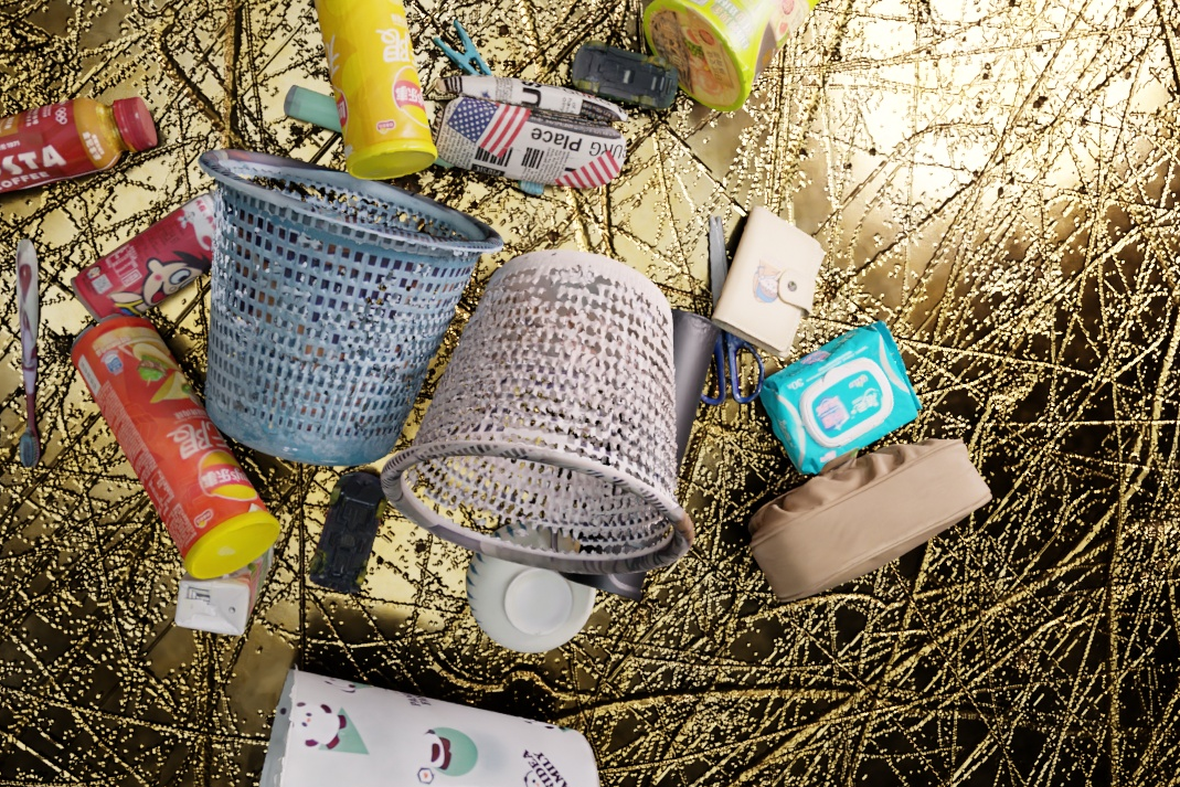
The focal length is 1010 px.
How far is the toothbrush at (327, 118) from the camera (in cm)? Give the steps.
Edge pixels: (285, 100), (543, 186)
Real size across the line of sight ≈ 22.7 cm
Apparent size = √((543 - 285)² + (186 - 100)²) = 272 px
Depth = focal length · real size / apparent size = 1010 · 22.7 / 272 = 84.3 cm
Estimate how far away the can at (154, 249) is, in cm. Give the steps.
Edge pixels: (80, 302), (219, 213)
Real size across the line of sight ≈ 13.2 cm
Apparent size = √((219 - 80)² + (302 - 213)²) = 165 px
Depth = focal length · real size / apparent size = 1010 · 13.2 / 165 = 80.8 cm
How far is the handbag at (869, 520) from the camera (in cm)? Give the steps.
Edge pixels: (757, 564), (967, 452)
Real size across the line of sight ≈ 20.8 cm
Apparent size = √((967 - 757)² + (564 - 452)²) = 238 px
Depth = focal length · real size / apparent size = 1010 · 20.8 / 238 = 88.3 cm
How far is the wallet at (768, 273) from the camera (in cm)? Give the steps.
Edge pixels: (793, 225), (747, 341)
Real size across the line of sight ≈ 11.0 cm
Apparent size = √((793 - 747)² + (341 - 225)²) = 125 px
Depth = focal length · real size / apparent size = 1010 · 11.0 / 125 = 88.9 cm
